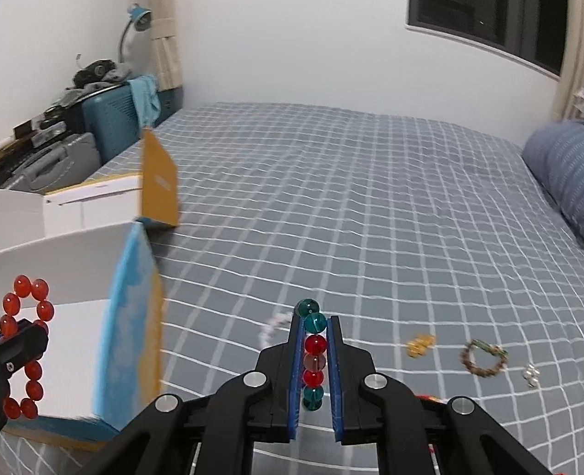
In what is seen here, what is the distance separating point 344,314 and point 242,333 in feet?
0.409

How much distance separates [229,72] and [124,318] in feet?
3.793

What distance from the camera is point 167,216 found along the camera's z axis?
434mm

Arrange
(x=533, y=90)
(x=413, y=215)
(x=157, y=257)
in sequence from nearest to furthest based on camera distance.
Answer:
(x=157, y=257)
(x=413, y=215)
(x=533, y=90)

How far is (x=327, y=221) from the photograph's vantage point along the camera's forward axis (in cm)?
51.0

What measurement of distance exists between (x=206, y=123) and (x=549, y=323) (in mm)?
1152

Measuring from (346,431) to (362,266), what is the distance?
363 mm

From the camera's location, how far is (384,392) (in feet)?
0.213

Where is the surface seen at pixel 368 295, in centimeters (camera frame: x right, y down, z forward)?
(10.0, 7.7, 35.9)

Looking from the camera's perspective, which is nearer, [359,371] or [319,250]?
[359,371]

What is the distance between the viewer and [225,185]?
2.097ft

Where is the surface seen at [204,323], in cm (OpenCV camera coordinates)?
(-10.7, 10.1, 31.9)

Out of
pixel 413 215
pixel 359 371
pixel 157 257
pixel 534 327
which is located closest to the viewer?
pixel 359 371

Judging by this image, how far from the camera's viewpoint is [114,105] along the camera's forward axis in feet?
2.662

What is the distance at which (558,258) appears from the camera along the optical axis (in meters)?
0.413

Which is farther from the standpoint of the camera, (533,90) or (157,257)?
(533,90)

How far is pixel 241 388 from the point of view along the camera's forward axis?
0.225ft

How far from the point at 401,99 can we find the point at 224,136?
68.1cm

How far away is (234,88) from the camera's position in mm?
1100

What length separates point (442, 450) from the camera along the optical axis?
4.9 cm

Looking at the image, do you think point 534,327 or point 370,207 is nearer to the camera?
point 534,327

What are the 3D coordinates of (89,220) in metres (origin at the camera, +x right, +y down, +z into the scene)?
(-0.420, -0.043, 0.475)

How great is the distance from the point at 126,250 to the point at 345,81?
40.52 inches
